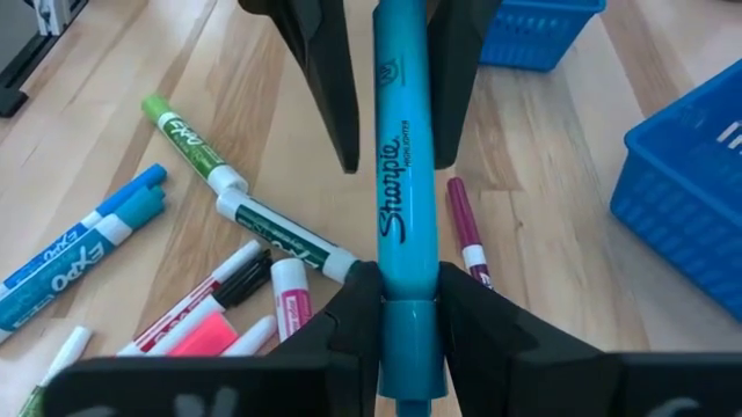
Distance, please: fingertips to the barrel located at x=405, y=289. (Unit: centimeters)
1.6 cm
